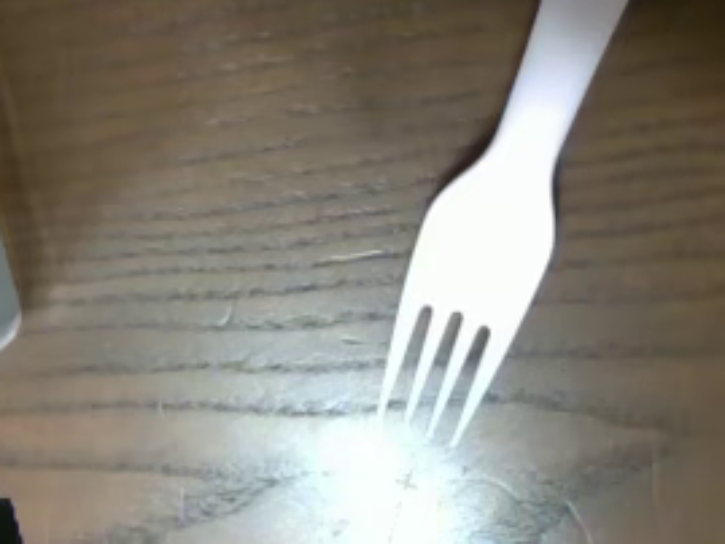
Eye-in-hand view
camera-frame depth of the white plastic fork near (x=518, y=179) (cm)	16.3
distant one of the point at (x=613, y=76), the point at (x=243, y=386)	point at (x=243, y=386)
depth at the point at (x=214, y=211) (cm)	18.0
